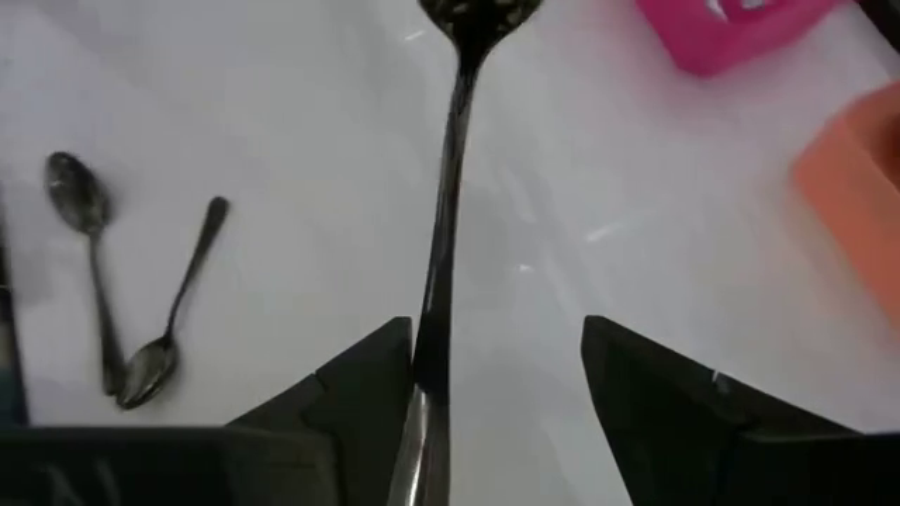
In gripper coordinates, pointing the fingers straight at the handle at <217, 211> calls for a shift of 0.21 m left and 0.04 m down.
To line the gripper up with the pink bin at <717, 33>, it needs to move 0.17 m right.
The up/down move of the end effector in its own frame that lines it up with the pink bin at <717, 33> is 0.09 m up.
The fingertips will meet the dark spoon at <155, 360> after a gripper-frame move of 0.23 m left, 0.13 m down and 0.19 m forward.
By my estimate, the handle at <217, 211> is 0.37 m from the camera.
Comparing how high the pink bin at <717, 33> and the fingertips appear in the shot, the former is higher.
